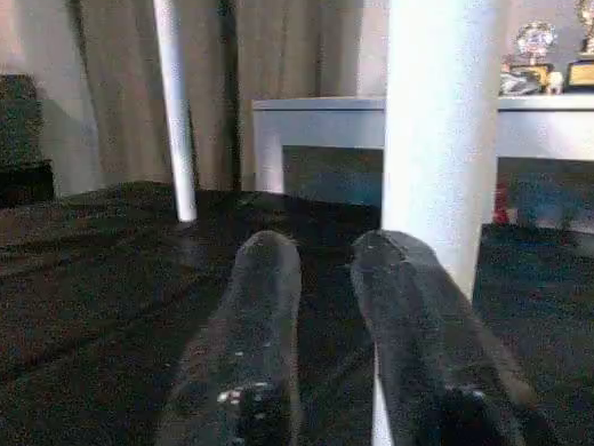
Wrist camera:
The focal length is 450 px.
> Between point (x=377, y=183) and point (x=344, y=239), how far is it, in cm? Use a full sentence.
A straight line from point (x=344, y=239) to point (x=377, y=183) would be 21.0 cm long.
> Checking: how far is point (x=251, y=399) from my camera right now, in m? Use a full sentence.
The range from the camera to point (x=251, y=399) is 0.070 m.
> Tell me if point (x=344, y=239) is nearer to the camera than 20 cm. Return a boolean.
false
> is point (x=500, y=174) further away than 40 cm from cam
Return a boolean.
true
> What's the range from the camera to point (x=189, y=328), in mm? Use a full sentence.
From the viewpoint of this photo, point (x=189, y=328) is 340 mm away.
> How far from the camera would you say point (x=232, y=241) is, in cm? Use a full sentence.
Measured from the camera, point (x=232, y=241) is 54.7 cm away.
